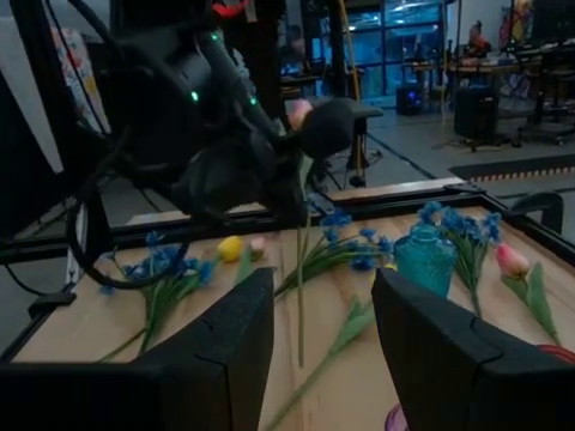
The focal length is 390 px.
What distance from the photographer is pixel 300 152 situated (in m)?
0.338

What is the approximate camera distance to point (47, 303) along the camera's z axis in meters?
0.557

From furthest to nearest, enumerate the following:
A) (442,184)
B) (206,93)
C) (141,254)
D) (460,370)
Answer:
(442,184) → (141,254) → (206,93) → (460,370)

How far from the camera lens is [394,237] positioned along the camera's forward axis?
64.6cm

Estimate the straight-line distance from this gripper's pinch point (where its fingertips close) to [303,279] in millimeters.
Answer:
448

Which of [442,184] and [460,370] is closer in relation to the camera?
[460,370]

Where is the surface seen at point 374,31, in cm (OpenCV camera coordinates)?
(114.3, -241.6, 510.5)

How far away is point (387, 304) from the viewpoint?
9.4cm

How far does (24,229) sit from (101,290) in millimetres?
3225

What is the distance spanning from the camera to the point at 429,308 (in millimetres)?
79

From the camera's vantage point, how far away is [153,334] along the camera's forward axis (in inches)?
18.71

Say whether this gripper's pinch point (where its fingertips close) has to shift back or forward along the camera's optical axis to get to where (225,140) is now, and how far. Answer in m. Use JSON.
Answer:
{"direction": "forward", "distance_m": 0.184}

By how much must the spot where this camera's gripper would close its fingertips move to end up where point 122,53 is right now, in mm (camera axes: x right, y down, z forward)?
(-106, -112, 115)

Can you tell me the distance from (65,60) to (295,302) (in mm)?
528

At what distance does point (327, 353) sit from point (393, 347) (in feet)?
1.104

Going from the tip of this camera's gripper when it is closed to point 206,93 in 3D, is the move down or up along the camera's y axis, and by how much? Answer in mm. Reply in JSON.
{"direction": "up", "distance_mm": 104}

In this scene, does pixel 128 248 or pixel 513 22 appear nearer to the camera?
pixel 128 248

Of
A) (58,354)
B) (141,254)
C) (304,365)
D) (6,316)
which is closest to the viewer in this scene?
(304,365)

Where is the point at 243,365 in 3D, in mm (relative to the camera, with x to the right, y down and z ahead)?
(-7, 25, 65)

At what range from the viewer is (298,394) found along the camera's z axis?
1.199 feet

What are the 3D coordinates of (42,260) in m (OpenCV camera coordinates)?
(-0.449, 0.082, 0.715)

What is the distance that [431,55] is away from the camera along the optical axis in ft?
16.741

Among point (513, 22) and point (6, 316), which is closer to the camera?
point (6, 316)

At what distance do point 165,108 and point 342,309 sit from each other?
0.333 m

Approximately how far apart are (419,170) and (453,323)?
366.0 centimetres

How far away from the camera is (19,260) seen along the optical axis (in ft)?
2.369

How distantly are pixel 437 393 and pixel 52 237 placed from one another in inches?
32.99
